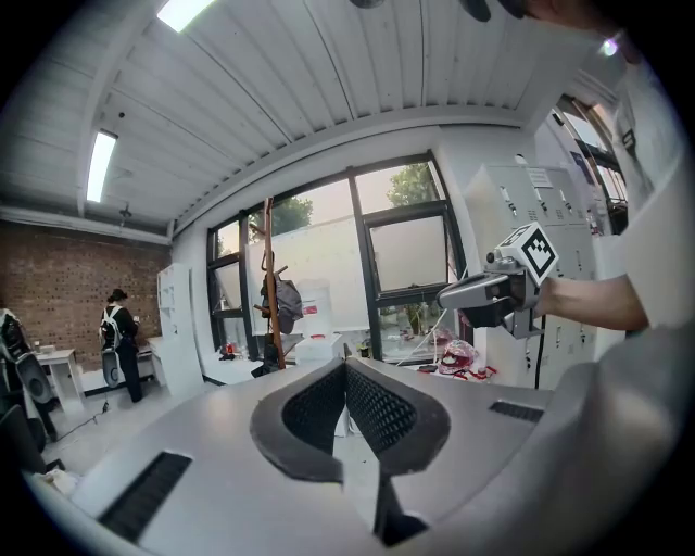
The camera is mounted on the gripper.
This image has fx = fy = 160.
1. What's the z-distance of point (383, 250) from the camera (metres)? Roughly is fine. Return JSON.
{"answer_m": 1.7}
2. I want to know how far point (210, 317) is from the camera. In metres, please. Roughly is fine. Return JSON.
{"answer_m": 2.2}
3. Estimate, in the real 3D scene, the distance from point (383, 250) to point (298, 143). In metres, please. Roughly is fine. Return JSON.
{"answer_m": 1.5}
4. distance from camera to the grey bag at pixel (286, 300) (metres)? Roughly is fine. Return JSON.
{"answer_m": 0.7}
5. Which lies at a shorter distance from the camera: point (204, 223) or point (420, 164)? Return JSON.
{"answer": "point (420, 164)"}
